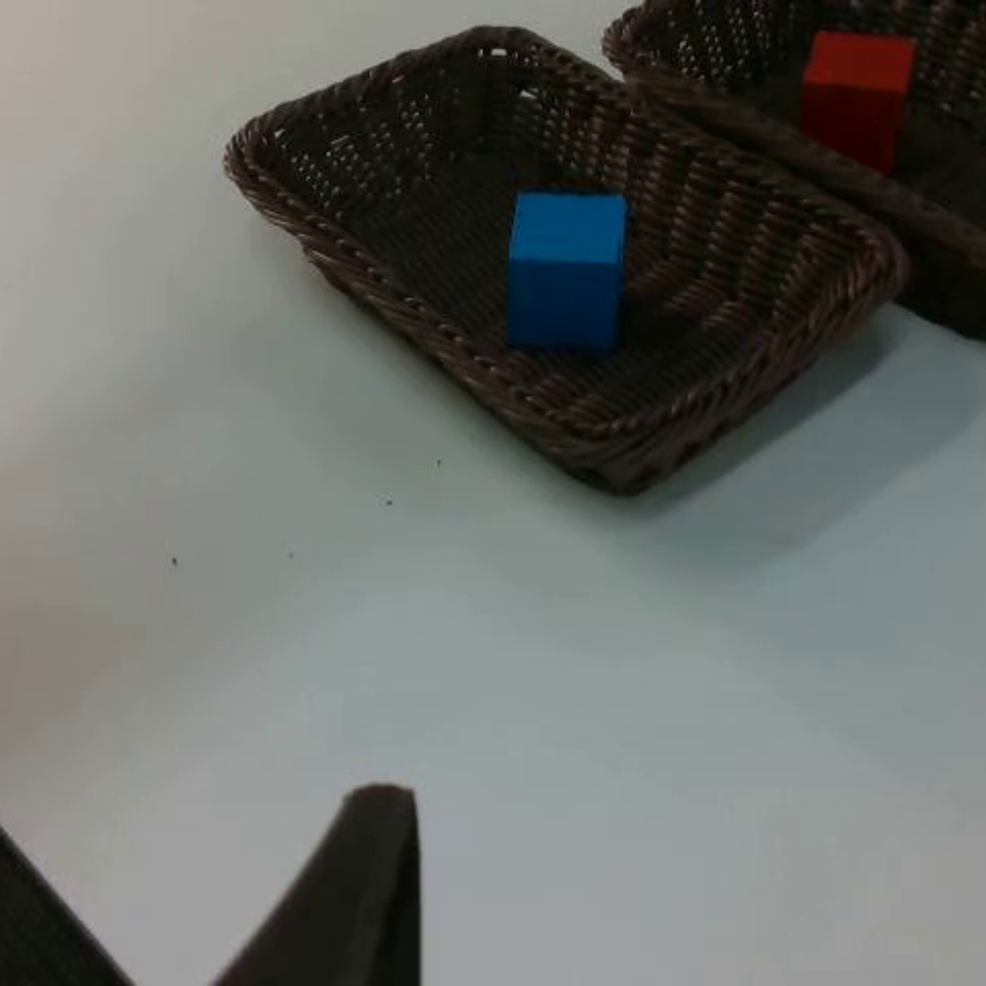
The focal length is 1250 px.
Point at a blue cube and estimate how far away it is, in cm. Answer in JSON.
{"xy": [567, 237], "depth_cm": 55.0}
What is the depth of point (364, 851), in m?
0.10
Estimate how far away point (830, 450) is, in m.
0.55
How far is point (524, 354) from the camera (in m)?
0.58
